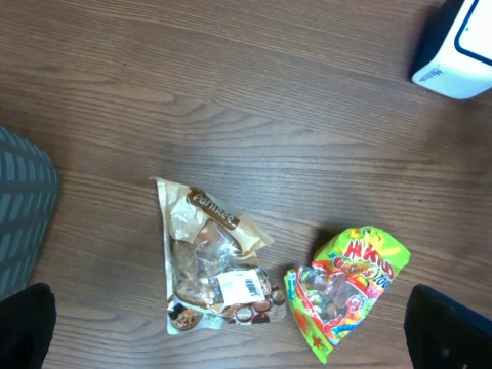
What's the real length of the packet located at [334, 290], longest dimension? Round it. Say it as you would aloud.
Fifteen centimetres.
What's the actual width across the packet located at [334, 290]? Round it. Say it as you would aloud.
Nine centimetres.
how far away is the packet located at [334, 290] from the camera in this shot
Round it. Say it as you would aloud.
Forty centimetres.
